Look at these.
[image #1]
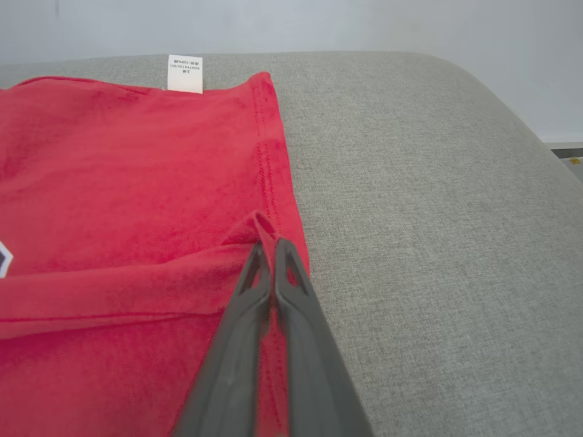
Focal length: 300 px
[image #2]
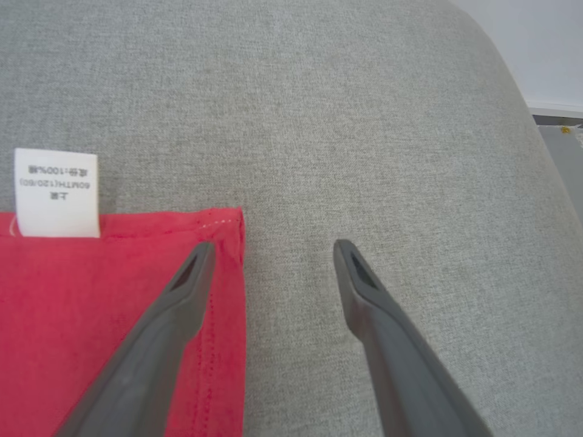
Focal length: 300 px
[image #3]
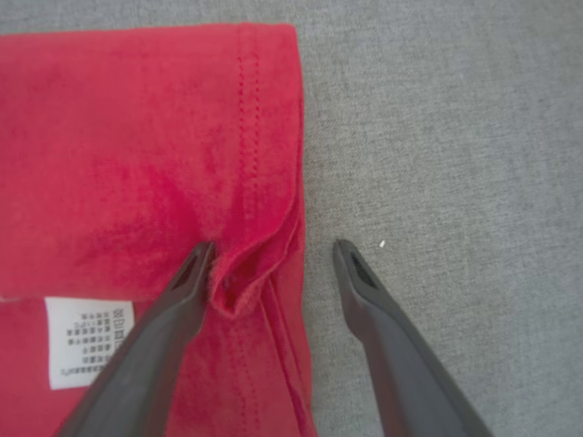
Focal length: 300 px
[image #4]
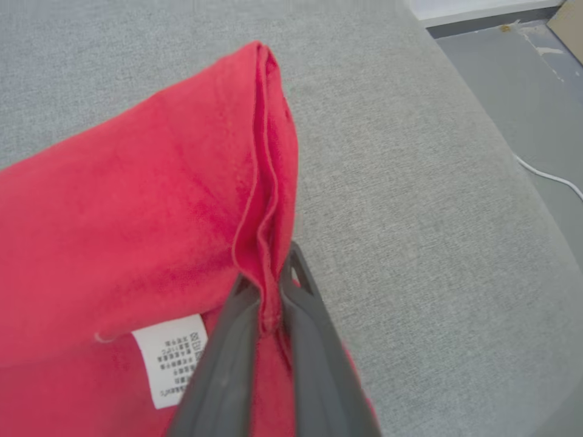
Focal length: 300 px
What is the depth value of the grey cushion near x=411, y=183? Roughly 19 centimetres
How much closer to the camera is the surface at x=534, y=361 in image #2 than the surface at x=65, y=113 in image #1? 5 centimetres
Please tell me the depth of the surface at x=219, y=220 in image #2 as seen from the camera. Roughly 13 centimetres
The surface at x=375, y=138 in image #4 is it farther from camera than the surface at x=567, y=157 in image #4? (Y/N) N
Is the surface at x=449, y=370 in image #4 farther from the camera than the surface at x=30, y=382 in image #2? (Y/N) Y
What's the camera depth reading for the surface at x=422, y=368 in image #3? Roughly 6 centimetres
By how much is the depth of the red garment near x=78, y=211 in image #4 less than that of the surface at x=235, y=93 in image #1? 8 centimetres
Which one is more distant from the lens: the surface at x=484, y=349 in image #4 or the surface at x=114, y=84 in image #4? The surface at x=114, y=84 in image #4
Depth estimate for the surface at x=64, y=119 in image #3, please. Roughly 10 centimetres
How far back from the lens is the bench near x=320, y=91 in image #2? Roughly 18 centimetres
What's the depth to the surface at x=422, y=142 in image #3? Roughly 11 centimetres
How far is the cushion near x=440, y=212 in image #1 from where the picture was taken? Roughly 19 centimetres
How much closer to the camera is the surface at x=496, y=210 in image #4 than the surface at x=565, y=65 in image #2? 34 centimetres
